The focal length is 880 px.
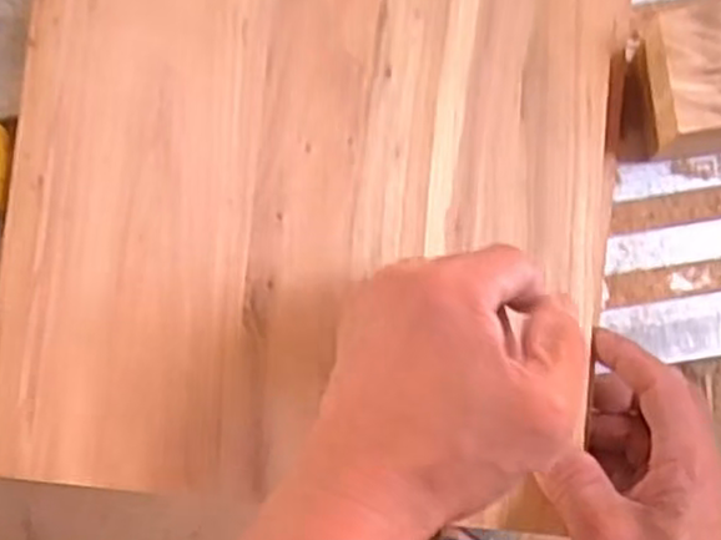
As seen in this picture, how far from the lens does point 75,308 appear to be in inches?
17.45

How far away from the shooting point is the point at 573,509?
38.4 centimetres

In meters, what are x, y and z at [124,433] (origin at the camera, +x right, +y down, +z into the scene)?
(-0.118, 0.082, 0.434)

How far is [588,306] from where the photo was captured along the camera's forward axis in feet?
1.404

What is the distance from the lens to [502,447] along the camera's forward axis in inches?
11.68

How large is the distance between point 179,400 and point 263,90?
0.163 metres

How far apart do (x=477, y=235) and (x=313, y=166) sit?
8.9 cm

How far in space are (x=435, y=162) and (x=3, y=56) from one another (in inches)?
10.35

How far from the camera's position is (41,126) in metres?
0.454

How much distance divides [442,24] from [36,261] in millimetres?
240

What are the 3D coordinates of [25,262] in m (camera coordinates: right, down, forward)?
(-0.172, -0.004, 0.447)

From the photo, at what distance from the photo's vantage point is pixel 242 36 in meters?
0.454

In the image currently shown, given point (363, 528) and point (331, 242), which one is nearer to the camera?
point (363, 528)

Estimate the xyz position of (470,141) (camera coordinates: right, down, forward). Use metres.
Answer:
(0.055, -0.064, 0.441)

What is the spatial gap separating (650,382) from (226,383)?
20.1cm

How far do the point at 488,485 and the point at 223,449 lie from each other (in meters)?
0.170

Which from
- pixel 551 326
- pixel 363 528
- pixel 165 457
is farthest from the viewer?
pixel 165 457

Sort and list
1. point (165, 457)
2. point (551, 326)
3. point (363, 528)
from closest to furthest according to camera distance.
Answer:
point (363, 528) → point (551, 326) → point (165, 457)

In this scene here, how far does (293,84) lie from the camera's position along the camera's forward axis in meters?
0.451

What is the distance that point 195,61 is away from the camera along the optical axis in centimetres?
45.4

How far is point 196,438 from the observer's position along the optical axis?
1.414 feet

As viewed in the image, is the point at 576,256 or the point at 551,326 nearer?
the point at 551,326

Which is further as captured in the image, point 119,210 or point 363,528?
point 119,210
